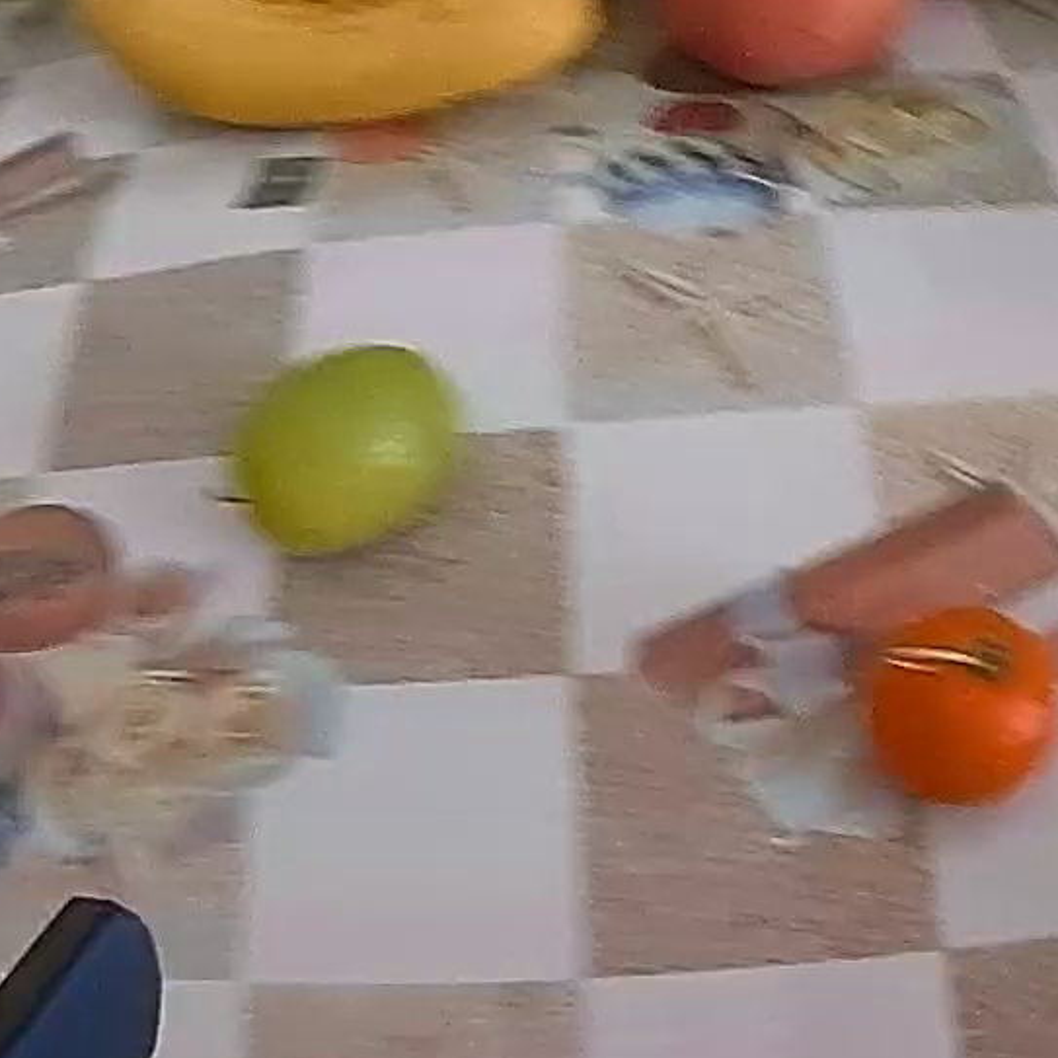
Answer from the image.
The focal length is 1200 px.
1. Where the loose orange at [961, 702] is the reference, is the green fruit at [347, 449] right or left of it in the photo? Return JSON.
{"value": "left"}
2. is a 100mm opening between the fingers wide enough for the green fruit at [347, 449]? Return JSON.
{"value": true}
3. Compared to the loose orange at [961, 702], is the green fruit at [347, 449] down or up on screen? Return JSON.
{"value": "up"}
